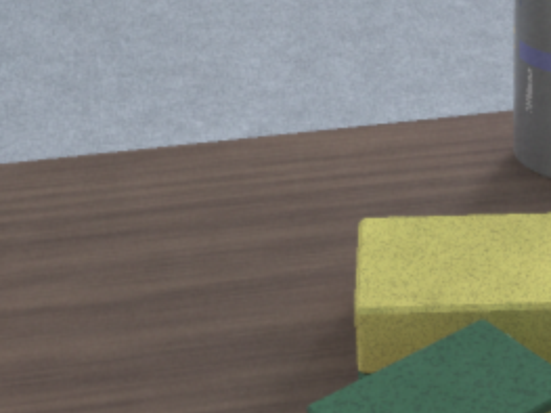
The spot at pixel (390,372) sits 56 cm from the camera.
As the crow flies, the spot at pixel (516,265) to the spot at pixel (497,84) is 225 cm.
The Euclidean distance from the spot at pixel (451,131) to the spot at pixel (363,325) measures 23 cm.
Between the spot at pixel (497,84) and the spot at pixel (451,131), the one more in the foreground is the spot at pixel (451,131).
